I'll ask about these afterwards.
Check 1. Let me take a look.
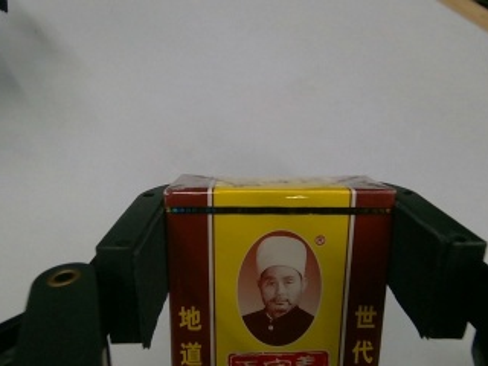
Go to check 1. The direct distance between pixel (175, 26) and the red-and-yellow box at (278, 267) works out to 293mm.
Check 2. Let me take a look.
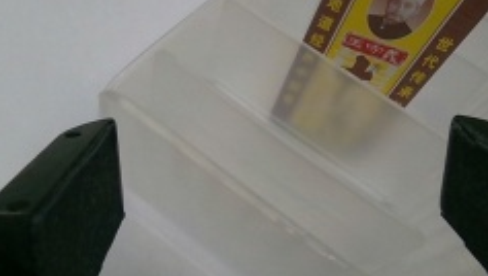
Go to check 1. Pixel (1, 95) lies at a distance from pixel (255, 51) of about 210mm.
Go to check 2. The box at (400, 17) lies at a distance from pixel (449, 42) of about 23mm.
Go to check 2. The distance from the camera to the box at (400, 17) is 176mm.
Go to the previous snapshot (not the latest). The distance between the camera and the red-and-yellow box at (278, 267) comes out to 76mm.
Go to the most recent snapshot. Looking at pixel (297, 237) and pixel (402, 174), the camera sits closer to pixel (297, 237).
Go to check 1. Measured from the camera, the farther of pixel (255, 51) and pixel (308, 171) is pixel (255, 51).
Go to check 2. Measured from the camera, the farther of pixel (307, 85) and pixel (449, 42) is pixel (307, 85).
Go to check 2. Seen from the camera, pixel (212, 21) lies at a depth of 211mm.
